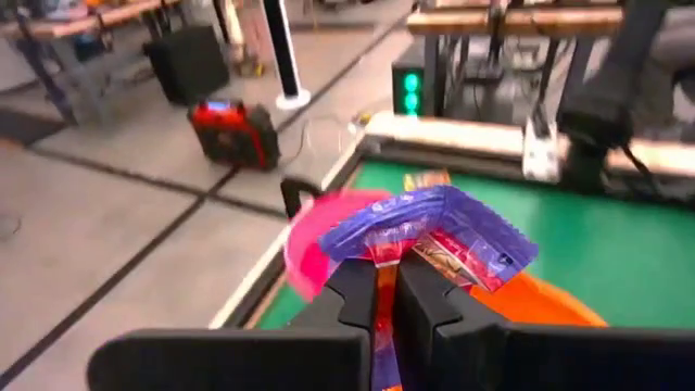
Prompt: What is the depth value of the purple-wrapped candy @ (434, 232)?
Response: 9.6cm

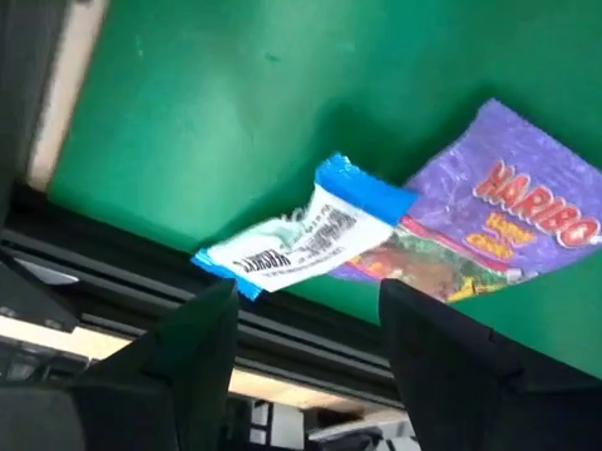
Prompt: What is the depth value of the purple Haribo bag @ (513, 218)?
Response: 13.1cm

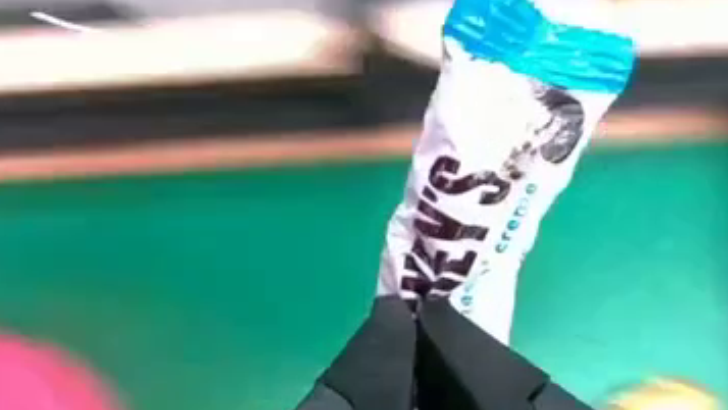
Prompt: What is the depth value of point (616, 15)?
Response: 23.8cm

